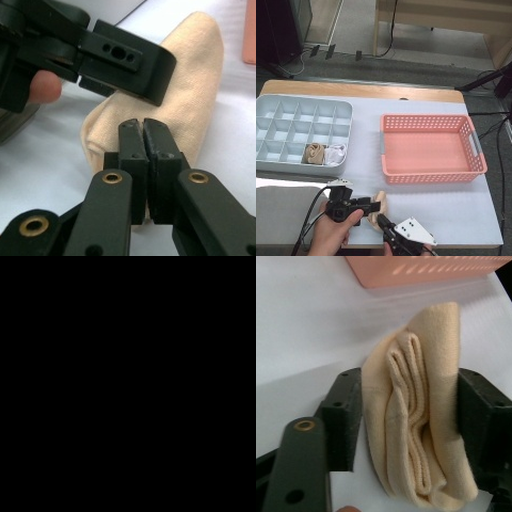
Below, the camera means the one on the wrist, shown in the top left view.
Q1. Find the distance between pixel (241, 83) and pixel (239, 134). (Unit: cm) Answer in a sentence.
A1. The distance from pixel (241, 83) to pixel (239, 134) is 4.3 cm.

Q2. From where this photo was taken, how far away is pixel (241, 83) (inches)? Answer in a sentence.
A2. Seen from the camera, pixel (241, 83) lies at a depth of 6.0 in.

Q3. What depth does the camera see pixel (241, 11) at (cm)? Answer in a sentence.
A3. The distance between the lens and pixel (241, 11) is 21.8 cm.

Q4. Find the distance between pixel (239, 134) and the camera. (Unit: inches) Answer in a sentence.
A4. From where the picture was taken, pixel (239, 134) is about 5.0 in away.

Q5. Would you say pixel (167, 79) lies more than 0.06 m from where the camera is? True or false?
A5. True.

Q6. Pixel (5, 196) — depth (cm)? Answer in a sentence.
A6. Pixel (5, 196) appears at a camera distance of 12.9 cm.

